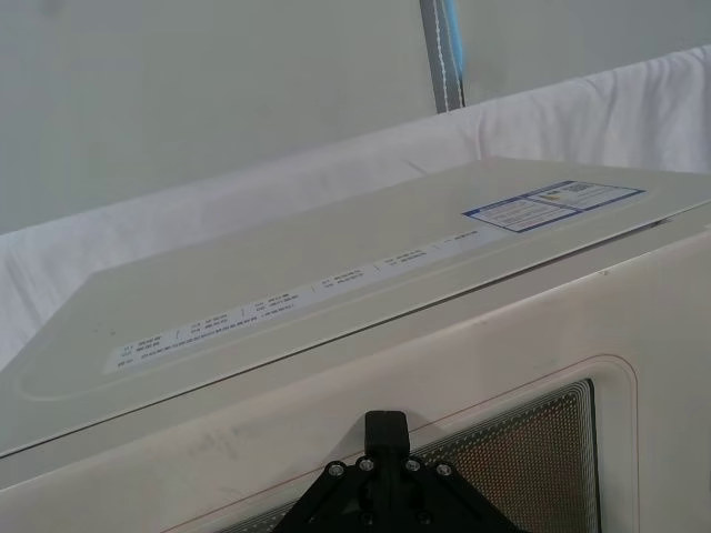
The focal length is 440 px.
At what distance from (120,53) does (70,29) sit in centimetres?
6.7

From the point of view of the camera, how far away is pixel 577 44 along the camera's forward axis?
78.2cm

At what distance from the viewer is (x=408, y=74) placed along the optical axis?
2.386 ft

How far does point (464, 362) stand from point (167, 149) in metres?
0.634

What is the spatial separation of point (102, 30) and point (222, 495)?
69.1 cm

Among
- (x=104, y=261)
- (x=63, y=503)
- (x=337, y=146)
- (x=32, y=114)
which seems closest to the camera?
(x=63, y=503)

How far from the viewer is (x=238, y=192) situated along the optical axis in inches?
18.61

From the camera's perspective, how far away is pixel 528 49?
0.766 metres

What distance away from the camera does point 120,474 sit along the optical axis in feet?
0.527

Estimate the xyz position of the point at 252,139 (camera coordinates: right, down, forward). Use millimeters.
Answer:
(-167, -203, 695)

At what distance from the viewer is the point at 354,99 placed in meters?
0.717

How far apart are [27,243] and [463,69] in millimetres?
678

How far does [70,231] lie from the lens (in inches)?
17.44

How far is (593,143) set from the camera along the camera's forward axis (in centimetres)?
58.3

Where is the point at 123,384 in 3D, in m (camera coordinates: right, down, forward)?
(-0.100, 0.050, 0.187)

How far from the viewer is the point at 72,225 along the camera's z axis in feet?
1.458

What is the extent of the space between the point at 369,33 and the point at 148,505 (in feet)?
2.334

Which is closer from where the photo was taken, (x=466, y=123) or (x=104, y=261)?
(x=104, y=261)

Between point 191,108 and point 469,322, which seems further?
point 191,108

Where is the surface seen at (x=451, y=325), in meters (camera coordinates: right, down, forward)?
(0.037, 0.023, 0.177)

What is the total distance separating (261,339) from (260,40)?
0.610 m

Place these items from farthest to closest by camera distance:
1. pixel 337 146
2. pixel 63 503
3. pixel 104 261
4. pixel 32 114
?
pixel 32 114 → pixel 337 146 → pixel 104 261 → pixel 63 503

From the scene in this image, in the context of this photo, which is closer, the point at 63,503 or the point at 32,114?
the point at 63,503
